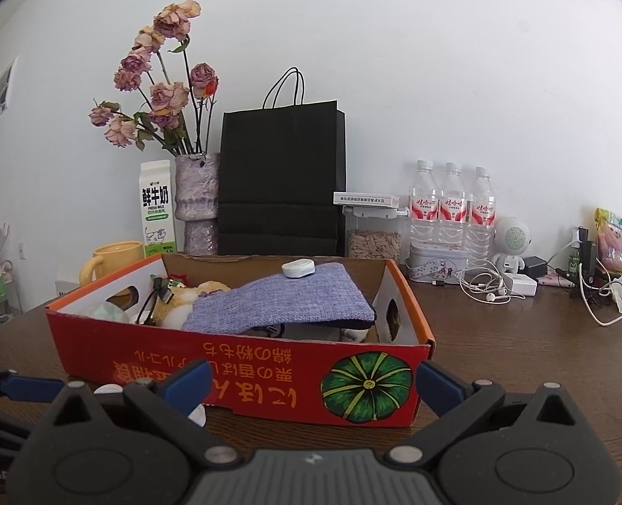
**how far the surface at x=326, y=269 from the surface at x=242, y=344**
12.3 centimetres

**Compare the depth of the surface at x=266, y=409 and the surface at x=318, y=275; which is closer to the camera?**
the surface at x=266, y=409

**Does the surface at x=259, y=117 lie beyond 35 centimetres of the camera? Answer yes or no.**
yes

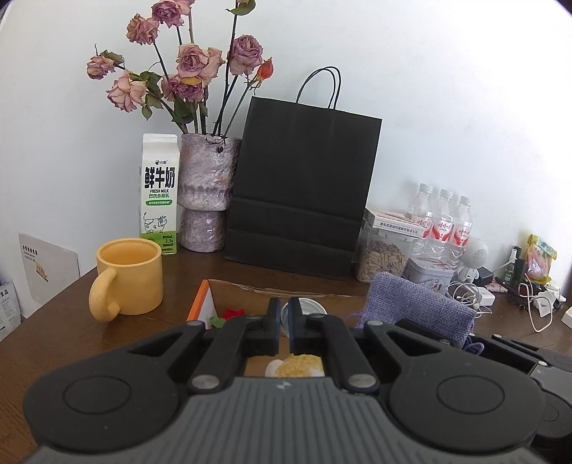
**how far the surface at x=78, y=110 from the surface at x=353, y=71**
77.6 centimetres

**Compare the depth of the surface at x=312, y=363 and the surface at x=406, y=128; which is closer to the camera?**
the surface at x=312, y=363

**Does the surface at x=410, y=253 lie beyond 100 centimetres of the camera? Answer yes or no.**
no

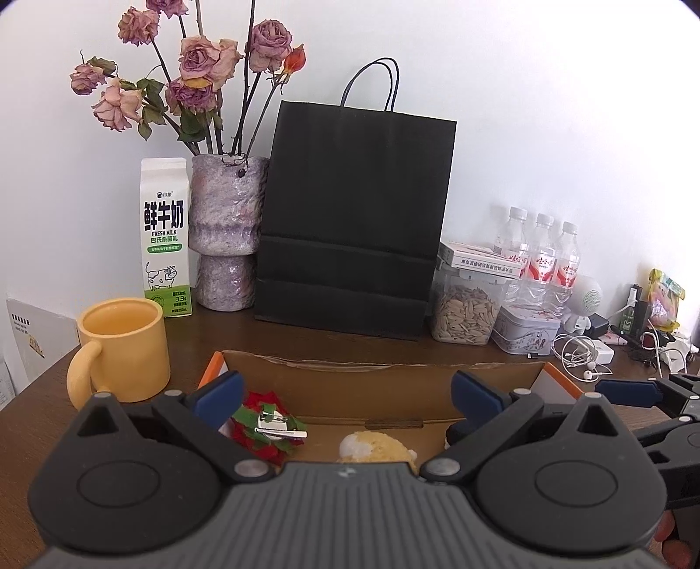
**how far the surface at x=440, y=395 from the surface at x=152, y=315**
30.2 centimetres

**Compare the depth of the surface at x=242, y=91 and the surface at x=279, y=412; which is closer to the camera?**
the surface at x=279, y=412

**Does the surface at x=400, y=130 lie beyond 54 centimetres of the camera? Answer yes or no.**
no

